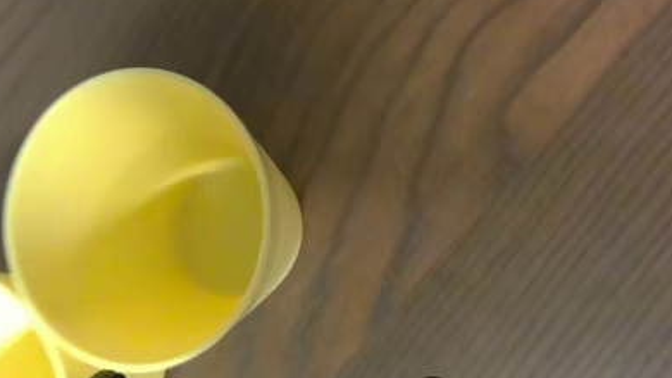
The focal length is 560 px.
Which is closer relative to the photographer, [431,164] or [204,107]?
[204,107]

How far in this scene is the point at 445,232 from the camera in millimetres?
207

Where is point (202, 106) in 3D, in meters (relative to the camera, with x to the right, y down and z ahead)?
(-0.037, -0.023, 0.151)

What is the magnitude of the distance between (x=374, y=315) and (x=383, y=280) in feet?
0.043

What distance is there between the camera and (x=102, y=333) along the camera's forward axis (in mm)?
144

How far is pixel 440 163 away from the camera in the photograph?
210 mm

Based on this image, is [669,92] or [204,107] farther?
[669,92]

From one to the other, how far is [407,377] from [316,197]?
7.4 cm

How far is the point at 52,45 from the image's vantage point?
9.57 inches

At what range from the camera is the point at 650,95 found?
0.202 meters

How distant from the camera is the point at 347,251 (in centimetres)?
21.2

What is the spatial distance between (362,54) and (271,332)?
112 mm

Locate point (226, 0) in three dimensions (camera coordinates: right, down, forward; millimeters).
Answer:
(-46, -78, 231)

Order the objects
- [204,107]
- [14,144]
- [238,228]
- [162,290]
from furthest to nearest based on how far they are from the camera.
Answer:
[14,144], [238,228], [162,290], [204,107]

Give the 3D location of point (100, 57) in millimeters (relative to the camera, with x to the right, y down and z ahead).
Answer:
(-104, -58, 238)

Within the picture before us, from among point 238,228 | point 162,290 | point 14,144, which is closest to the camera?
point 162,290

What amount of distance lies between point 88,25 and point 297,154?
0.114 meters

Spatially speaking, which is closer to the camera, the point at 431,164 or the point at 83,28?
the point at 431,164

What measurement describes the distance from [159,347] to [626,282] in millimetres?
152

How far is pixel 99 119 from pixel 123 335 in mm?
62

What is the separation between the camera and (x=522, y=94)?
0.208 m

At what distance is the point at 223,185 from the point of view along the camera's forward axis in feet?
0.723

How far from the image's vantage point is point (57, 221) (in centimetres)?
15.5
